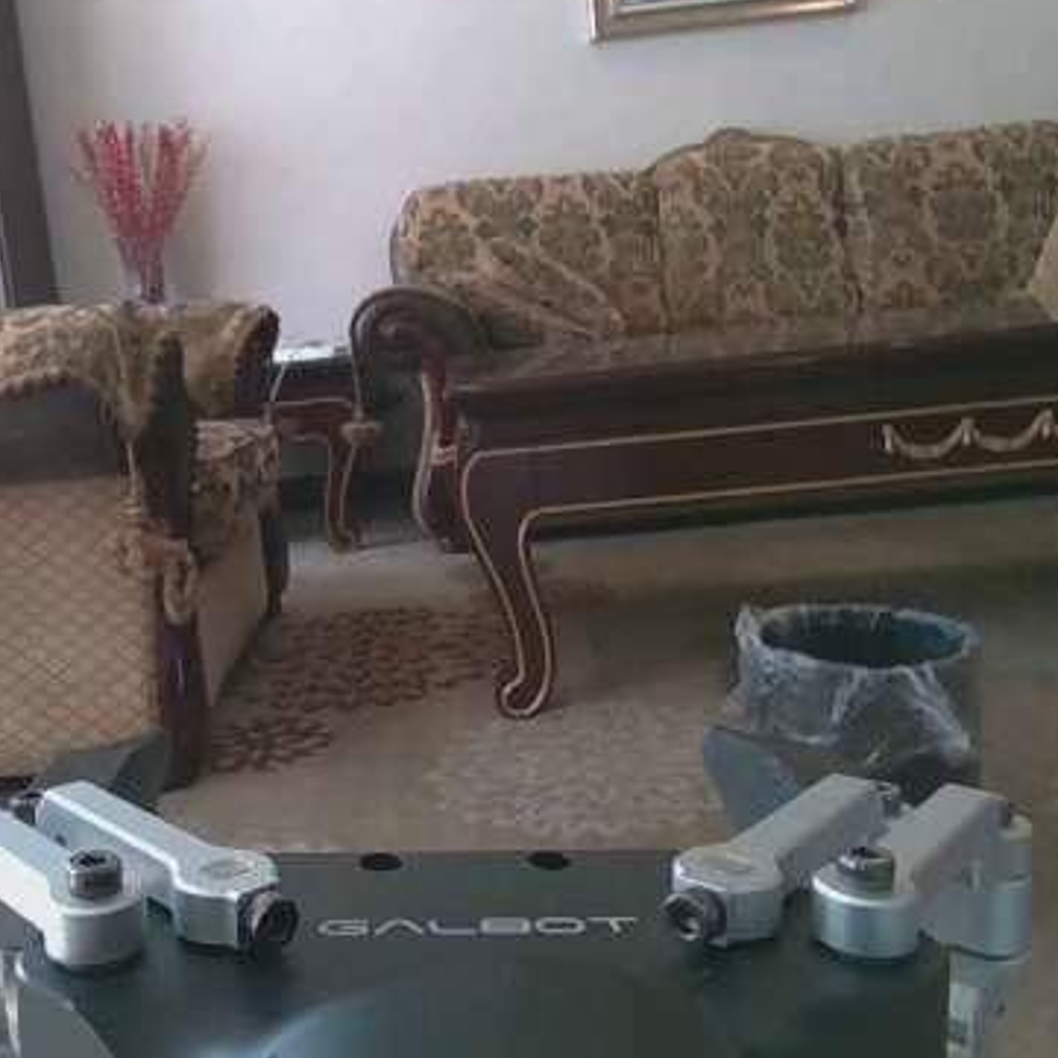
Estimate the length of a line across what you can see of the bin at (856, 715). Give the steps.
Actual span ≈ 22.5 cm
Edges: (722, 715), (977, 715)
Span in the image = 977 - 722 = 255 px
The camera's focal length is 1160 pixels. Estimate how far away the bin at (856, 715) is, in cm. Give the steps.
Depth = focal length × actual span / span in the image = 1160 × 22.5 / 255 = 102.4 cm
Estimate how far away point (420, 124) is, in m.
3.57
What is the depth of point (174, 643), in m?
1.55
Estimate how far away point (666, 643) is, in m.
1.98
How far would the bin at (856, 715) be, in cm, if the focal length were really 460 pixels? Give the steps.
Depth = focal length × actual span / span in the image = 460 × 22.5 / 255 = 40.6 cm
